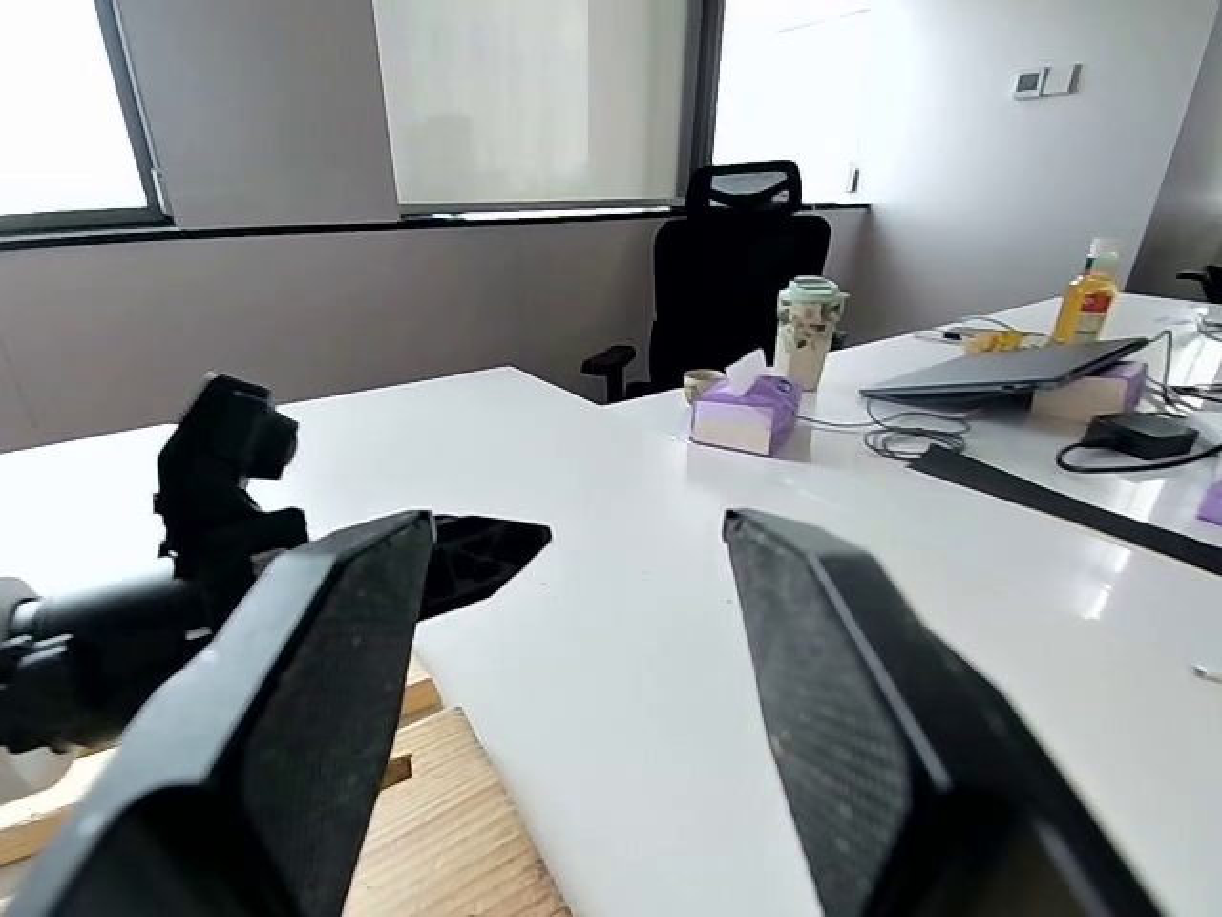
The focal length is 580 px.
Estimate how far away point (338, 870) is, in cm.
7.2
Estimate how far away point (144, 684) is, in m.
0.168
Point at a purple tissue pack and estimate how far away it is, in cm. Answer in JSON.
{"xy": [753, 421], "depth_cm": 65.5}
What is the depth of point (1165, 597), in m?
0.425
